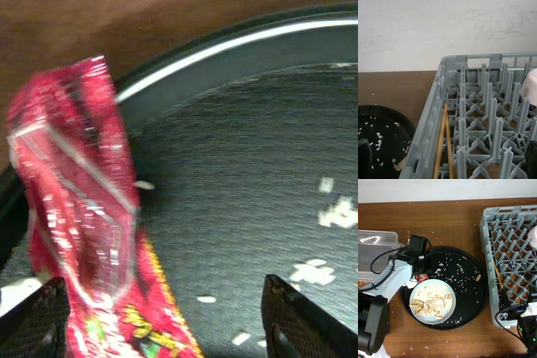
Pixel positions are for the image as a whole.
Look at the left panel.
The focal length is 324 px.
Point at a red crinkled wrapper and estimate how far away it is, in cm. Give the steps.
Pixel: (76, 199)
Opposite edges: (31, 244), (140, 209)
Size in the image = √((140 - 31)² + (244 - 209)²) = 114 px
Physical size ≈ 3.8 cm
Distance from the camera = focal length × physical size / size in the image = 324 × 3.8 / 114 = 10.8 cm
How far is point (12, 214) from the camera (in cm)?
11.2
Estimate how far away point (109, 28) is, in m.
0.129
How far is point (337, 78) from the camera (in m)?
0.134
